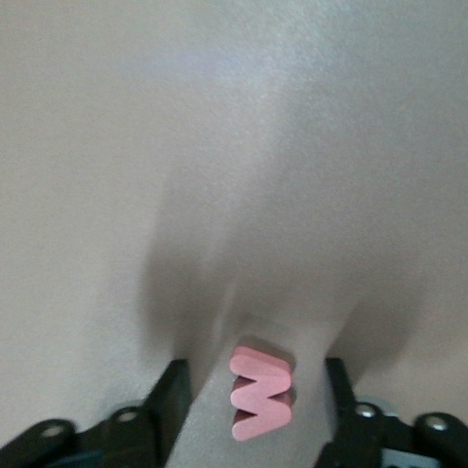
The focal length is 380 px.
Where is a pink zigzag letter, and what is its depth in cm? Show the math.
Pixel: (262, 402)
Edges: (231, 394), (286, 392)
Size in the image = √((286 − 231)² + (394 − 392)²) = 55 px
Physical size ≈ 2.2 cm
Depth = focal length × physical size ÷ size in the image = 380 × 2.2 ÷ 55 = 15.2 cm
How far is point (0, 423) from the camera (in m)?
0.155
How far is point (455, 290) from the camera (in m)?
0.148
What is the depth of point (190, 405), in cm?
15.4
